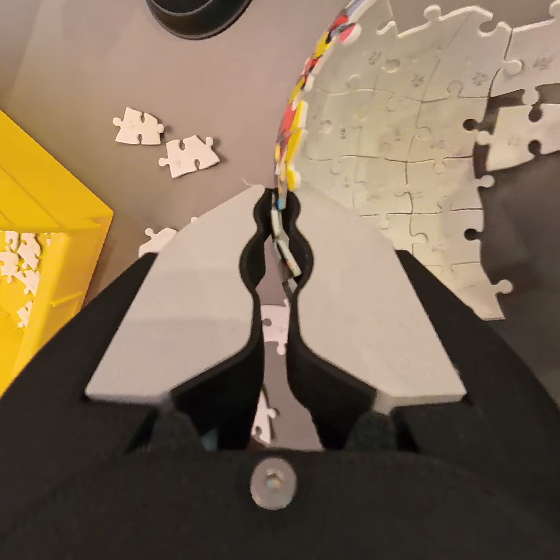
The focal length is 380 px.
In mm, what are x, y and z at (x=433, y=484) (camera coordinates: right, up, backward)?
(19, -25, -54)

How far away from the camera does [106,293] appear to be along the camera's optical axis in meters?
0.084

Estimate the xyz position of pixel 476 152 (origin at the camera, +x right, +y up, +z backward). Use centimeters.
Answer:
(8.5, 5.7, -15.9)

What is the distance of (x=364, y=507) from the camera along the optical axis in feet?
0.172

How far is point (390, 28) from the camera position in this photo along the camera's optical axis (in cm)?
11.9

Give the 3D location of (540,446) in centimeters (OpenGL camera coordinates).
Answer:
(3.8, -2.3, -6.2)

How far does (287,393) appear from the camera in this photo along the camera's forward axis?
25.6cm

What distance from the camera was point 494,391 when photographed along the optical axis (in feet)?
0.223

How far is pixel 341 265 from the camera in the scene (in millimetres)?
91

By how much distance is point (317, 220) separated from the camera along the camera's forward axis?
0.104m

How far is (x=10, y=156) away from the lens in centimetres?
26.1

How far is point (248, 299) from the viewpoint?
82 millimetres
